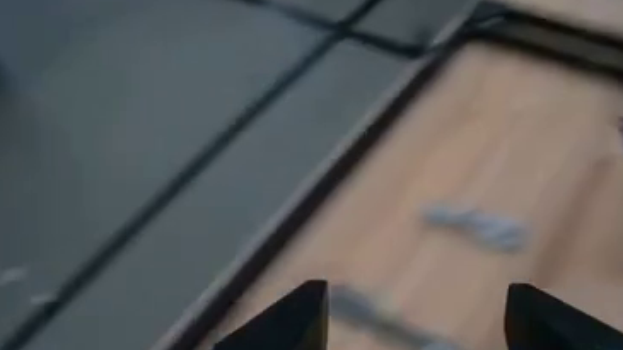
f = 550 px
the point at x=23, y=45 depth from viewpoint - 2.785 m
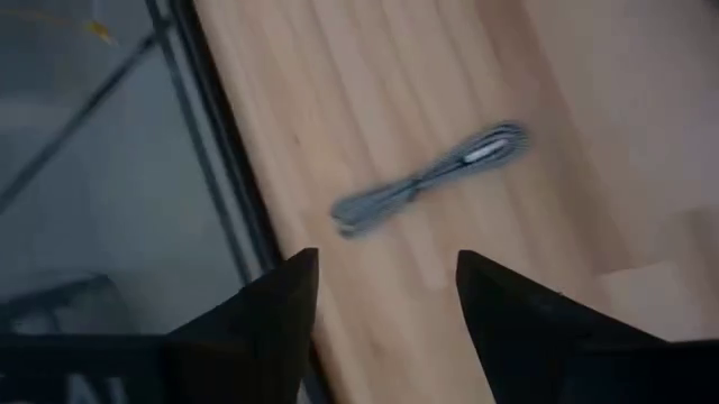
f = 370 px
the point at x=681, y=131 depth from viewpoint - 0.207 m
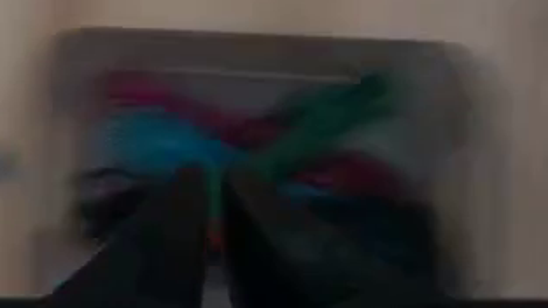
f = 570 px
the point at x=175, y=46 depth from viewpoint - 0.322 m
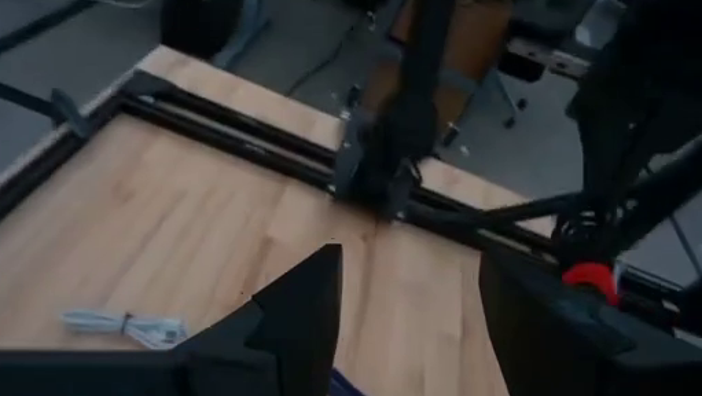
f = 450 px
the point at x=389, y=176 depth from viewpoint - 0.635 m
